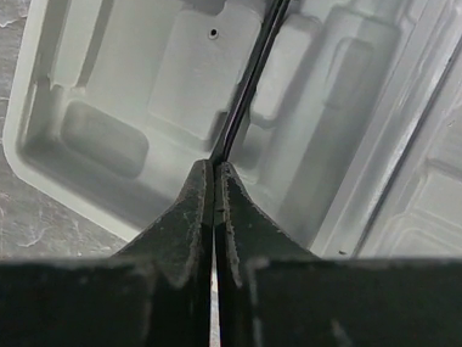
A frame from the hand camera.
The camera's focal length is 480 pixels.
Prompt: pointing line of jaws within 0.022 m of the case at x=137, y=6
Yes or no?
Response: no

